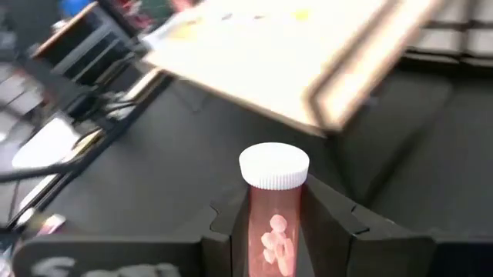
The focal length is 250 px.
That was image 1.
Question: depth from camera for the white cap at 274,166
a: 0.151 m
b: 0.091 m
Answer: b: 0.091 m

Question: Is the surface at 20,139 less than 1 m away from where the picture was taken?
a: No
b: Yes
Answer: a: No

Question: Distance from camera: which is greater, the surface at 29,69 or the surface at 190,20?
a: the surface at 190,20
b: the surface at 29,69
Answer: b: the surface at 29,69

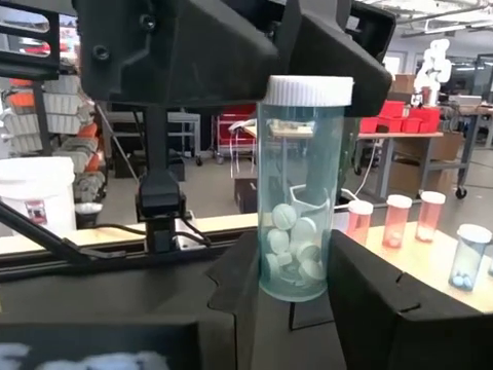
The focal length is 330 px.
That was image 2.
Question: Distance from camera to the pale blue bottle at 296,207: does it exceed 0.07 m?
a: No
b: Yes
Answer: b: Yes

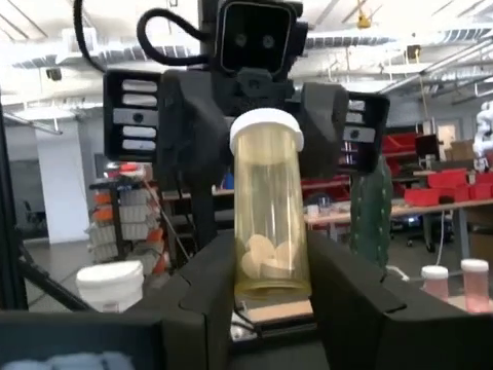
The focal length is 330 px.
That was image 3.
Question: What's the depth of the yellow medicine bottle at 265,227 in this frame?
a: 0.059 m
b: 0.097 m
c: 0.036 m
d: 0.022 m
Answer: b: 0.097 m

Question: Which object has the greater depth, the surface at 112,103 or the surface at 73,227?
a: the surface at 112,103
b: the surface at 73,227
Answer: b: the surface at 73,227

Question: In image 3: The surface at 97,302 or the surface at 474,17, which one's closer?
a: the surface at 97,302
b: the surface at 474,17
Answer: a: the surface at 97,302

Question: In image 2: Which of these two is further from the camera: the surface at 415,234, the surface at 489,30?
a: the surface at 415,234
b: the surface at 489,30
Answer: b: the surface at 489,30

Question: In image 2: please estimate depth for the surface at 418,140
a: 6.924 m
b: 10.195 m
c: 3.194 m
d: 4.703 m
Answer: c: 3.194 m

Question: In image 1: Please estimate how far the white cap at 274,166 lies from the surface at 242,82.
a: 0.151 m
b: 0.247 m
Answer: a: 0.151 m

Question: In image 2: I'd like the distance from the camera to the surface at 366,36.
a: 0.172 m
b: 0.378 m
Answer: a: 0.172 m

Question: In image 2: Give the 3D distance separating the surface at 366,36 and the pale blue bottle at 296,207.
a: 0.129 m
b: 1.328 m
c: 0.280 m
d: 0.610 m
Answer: a: 0.129 m

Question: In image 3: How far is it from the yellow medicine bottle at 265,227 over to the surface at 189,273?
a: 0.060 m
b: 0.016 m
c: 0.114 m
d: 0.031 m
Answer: d: 0.031 m

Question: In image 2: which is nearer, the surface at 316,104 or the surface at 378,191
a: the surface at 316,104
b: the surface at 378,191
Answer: a: the surface at 316,104

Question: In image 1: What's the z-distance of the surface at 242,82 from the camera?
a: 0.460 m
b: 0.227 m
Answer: b: 0.227 m

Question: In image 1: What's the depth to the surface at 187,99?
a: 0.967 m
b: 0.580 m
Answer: b: 0.580 m

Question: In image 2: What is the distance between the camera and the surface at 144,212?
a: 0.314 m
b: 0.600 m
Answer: b: 0.600 m

